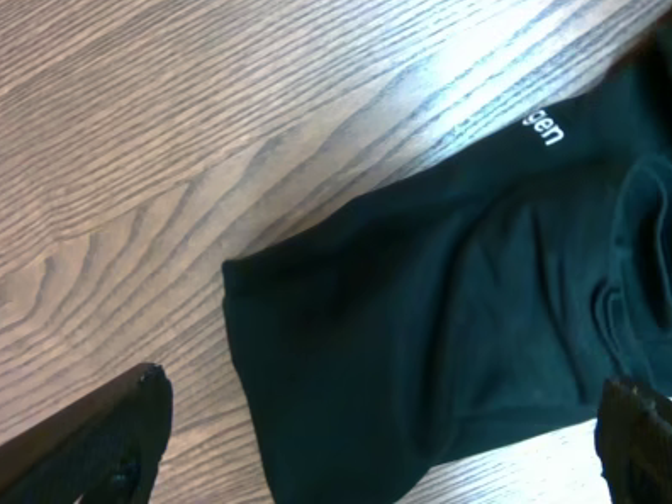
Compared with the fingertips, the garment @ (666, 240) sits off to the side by 13.5 cm right.
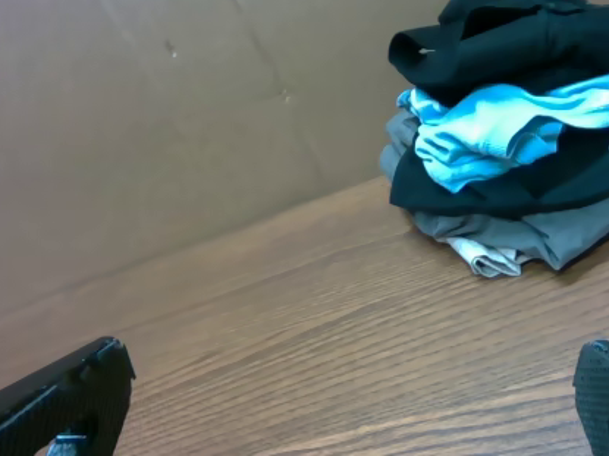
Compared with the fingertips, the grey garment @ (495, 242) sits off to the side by 11.0 cm right.
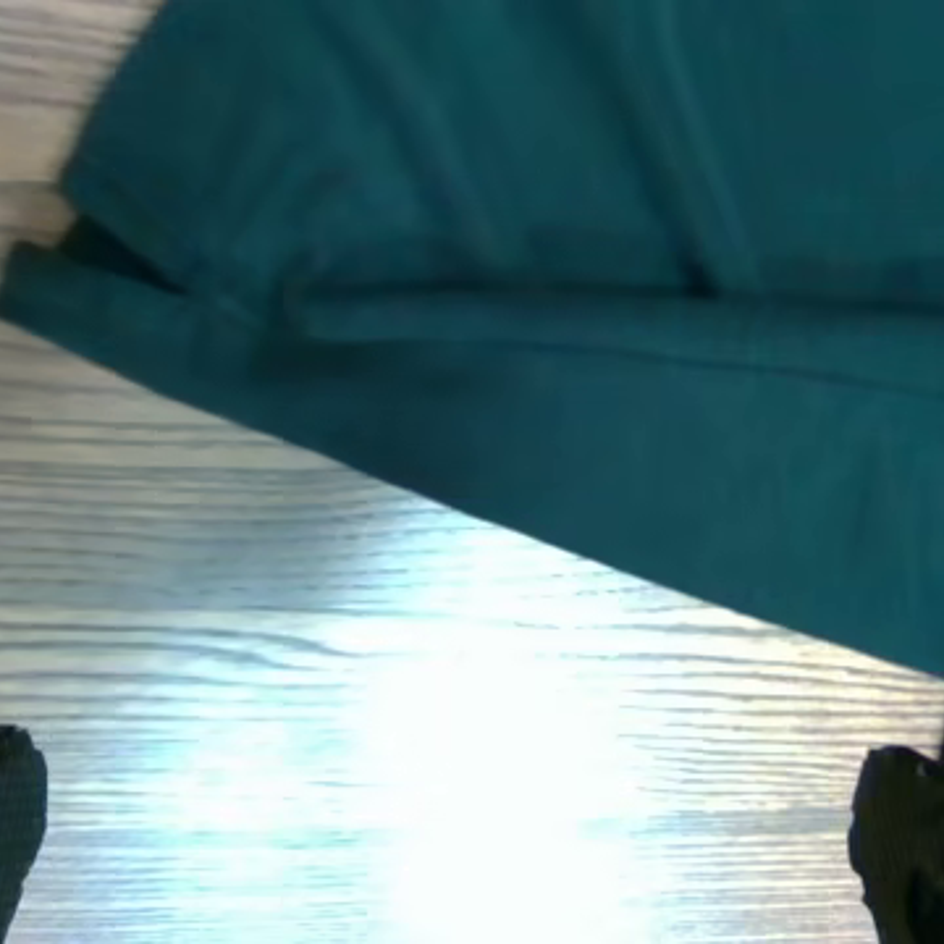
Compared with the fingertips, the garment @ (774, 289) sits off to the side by 8.7 cm right.
